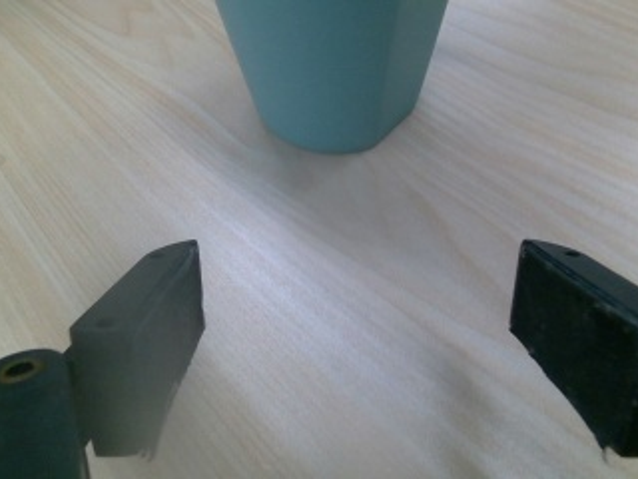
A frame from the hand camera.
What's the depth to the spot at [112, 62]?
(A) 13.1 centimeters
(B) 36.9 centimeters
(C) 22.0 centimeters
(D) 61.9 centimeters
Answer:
C
